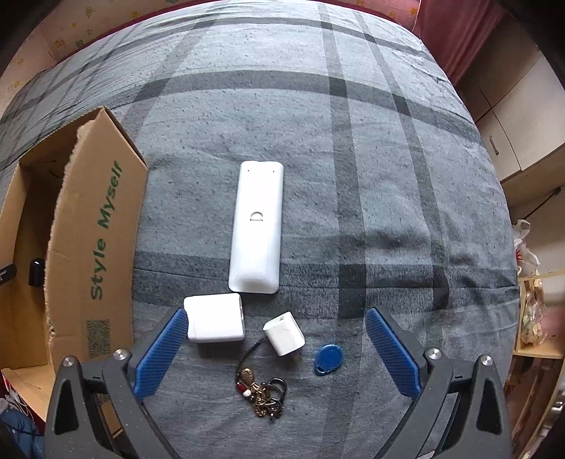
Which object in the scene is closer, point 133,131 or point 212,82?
point 133,131

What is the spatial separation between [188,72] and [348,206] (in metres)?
0.338

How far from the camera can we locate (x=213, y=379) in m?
0.175

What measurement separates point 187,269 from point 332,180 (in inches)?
6.88

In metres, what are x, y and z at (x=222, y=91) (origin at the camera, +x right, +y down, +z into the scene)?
(-0.080, -0.220, 0.249)

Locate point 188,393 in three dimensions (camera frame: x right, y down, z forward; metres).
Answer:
(-0.091, 0.148, 0.168)

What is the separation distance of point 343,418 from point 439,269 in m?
0.196

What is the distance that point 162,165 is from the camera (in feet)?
0.717

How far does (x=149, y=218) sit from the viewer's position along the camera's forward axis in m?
0.206

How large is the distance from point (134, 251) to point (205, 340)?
4.73 inches

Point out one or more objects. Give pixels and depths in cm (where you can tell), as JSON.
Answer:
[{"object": "large white charger", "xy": [215, 317], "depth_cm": 17.0}, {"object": "red curtain", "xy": [455, 31]}, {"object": "white remote", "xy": [257, 226], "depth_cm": 19.7}, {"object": "blue key fob", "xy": [328, 358], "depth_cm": 18.1}, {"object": "box", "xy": [92, 232], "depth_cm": 12.8}, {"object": "small white charger", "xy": [284, 334], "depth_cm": 17.1}]

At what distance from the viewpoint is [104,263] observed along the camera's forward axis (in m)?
0.144

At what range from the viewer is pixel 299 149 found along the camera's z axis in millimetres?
229

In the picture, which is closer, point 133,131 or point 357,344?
point 357,344

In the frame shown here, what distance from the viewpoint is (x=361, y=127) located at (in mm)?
244

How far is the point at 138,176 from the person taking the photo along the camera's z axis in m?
0.195

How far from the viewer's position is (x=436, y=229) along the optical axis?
0.215 m

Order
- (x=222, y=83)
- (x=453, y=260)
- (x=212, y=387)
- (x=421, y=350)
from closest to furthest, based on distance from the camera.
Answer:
(x=421, y=350), (x=212, y=387), (x=453, y=260), (x=222, y=83)
